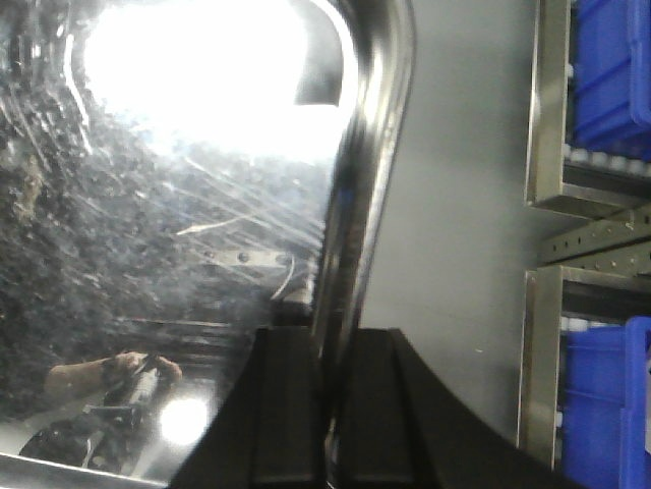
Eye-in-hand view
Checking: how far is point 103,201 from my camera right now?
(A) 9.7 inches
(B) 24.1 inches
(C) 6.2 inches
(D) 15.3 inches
C
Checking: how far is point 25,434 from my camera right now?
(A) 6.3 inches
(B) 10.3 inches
A
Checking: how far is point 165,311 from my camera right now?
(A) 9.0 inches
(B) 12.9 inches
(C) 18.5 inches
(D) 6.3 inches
D
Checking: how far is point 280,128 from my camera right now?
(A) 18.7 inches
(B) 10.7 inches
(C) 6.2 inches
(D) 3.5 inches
C
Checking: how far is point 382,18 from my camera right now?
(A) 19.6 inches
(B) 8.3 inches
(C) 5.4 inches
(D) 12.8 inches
C
